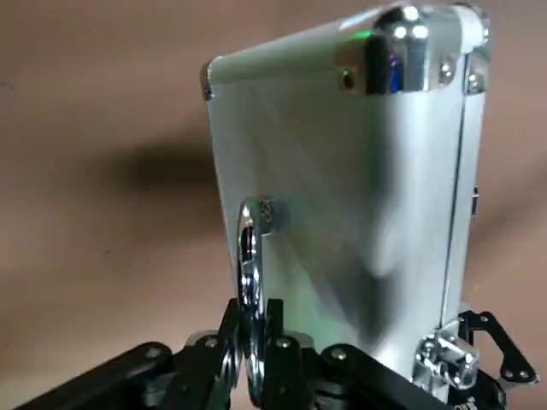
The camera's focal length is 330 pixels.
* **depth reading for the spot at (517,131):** 365 mm
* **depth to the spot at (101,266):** 408 mm
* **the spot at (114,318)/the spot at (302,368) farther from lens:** The spot at (114,318)
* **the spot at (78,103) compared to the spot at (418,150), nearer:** The spot at (418,150)
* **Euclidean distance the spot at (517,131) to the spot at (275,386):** 413 mm
